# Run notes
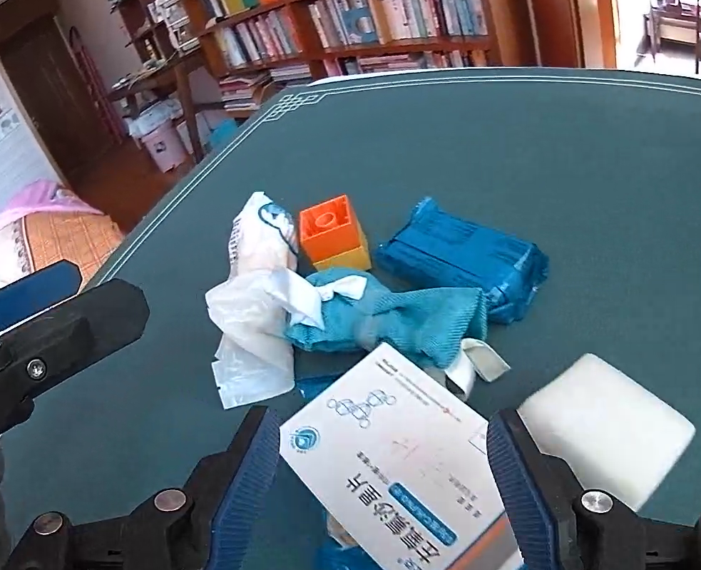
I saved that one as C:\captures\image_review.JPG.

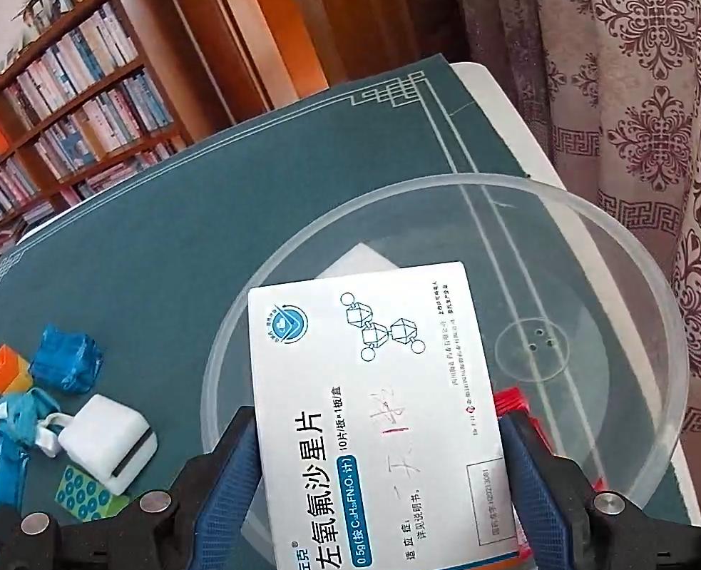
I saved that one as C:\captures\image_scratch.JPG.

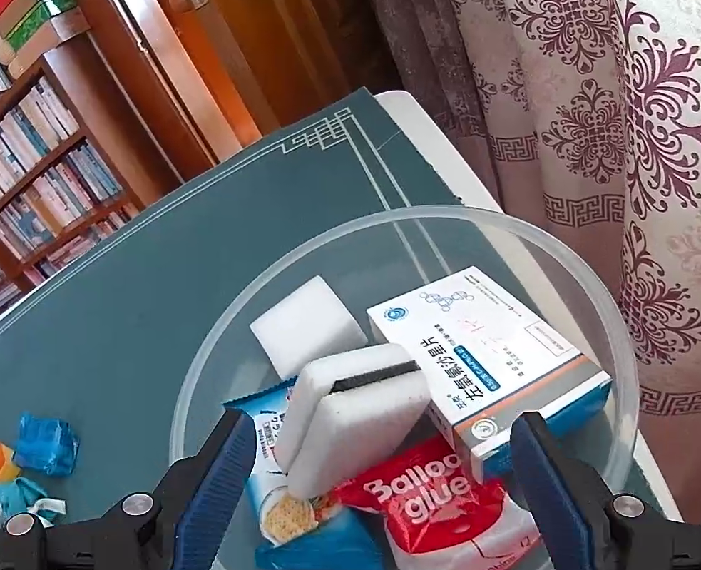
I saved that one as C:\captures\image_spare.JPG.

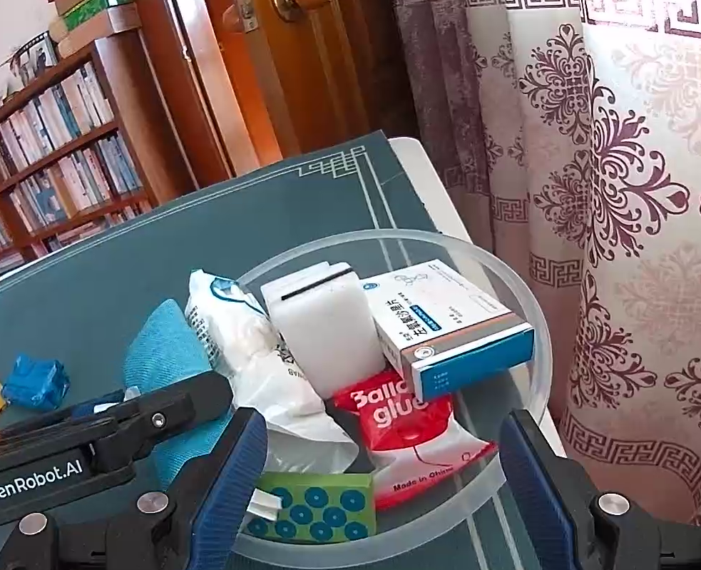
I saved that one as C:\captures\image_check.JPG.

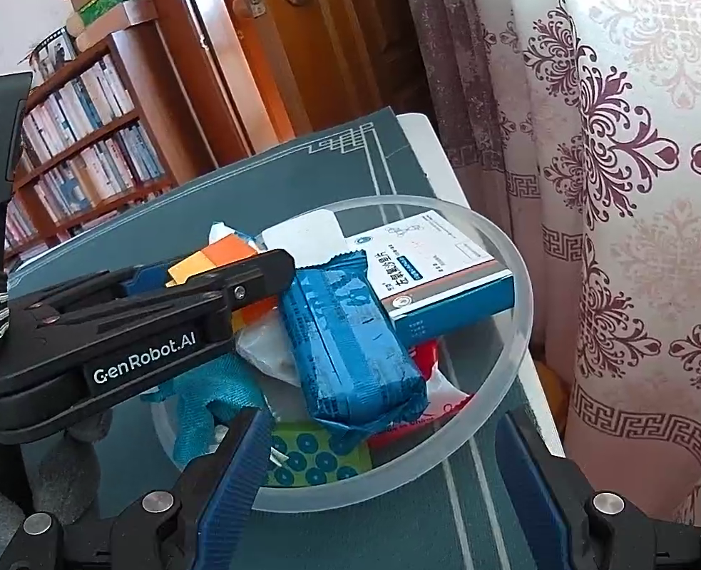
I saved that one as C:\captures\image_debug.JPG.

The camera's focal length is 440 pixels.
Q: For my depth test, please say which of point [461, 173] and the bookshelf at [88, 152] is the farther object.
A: The bookshelf at [88, 152].
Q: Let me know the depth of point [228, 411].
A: 0.170 m.
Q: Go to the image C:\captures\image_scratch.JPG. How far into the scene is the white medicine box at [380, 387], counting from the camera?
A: 0.112 m.
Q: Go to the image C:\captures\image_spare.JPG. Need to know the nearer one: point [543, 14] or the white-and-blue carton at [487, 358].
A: The white-and-blue carton at [487, 358].
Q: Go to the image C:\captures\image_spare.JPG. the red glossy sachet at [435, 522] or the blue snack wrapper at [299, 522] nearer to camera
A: The red glossy sachet.
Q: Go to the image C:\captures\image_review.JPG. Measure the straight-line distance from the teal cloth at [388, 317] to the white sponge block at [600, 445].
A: 0.108 m.
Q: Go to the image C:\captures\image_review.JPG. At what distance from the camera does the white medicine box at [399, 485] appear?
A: 0.136 m.
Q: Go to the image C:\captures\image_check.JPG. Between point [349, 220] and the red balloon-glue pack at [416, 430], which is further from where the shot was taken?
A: Point [349, 220].
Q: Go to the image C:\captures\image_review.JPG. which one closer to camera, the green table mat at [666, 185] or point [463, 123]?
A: The green table mat at [666, 185].
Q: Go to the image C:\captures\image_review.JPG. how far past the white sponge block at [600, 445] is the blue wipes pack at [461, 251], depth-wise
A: 0.105 m.
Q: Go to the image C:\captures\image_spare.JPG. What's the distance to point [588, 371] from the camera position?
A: 0.146 m.
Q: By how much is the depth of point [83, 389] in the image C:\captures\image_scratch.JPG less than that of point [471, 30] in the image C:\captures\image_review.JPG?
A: 0.800 m.
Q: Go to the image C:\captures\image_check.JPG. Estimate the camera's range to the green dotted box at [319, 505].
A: 0.159 m.
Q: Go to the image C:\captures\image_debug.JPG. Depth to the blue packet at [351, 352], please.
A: 0.182 m.
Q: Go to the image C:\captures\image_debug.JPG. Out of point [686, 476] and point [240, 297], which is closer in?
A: Point [240, 297].
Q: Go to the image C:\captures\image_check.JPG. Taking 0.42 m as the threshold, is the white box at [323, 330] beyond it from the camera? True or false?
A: False.
